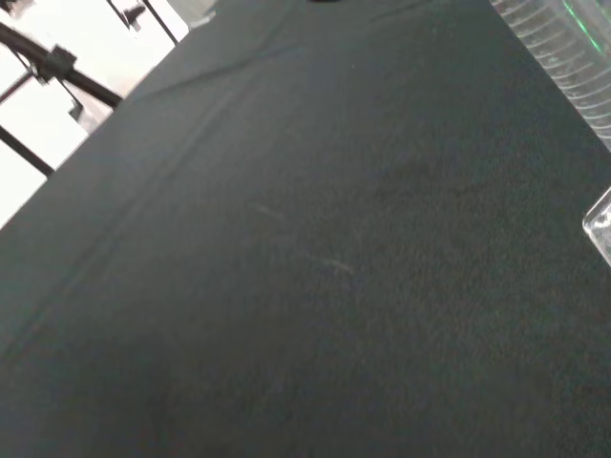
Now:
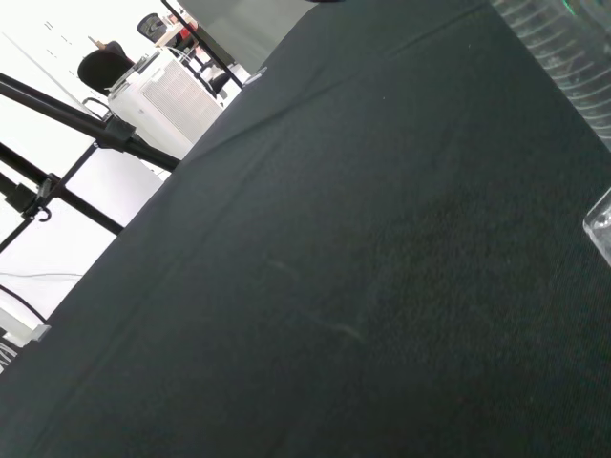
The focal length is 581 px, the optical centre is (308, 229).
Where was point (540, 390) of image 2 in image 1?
[504, 309]
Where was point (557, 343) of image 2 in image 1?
[516, 277]
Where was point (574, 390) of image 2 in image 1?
[529, 308]
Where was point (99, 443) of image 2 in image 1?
[86, 355]
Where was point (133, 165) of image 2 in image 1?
[34, 93]
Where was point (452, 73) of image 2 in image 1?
[418, 52]
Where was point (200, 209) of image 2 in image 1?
[158, 150]
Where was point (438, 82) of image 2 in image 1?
[405, 58]
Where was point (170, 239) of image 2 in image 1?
[127, 176]
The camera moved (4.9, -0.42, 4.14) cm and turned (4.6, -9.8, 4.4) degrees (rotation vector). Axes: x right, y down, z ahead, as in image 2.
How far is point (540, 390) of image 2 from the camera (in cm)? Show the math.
In image 1: (504, 309)
Lens distortion: small
Corrected for the turn = (504, 309) rotated by (-4.6, 9.8, -4.4) degrees = (635, 345)
Parallax in x = 635 - 540 = 95 px
Pixels from centre = 635 - 308 = 327 px
Depth = (focal length × move right - pixels from centre × move ahead) / parallax = (581 × 4.9 - 327 × 4.14) / 95 = (2846.9 - 1353.78) / 95 = 1493.12 / 95 = 15.7 cm
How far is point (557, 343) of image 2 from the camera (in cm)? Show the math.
In image 1: (516, 277)
Lens distortion: small
Corrected for the turn = (516, 277) rotated by (-4.6, 9.8, -4.4) degrees = (645, 309)
Parallax in x = 645 - 557 = 88 px
Pixels from centre = 645 - 308 = 337 px
Depth = (focal length × move right - pixels from centre × move ahead) / parallax = (581 × 4.9 - 337 × 4.14) / 88 = (2846.9 - 1395.18) / 88 = 1451.72 / 88 = 16.5 cm
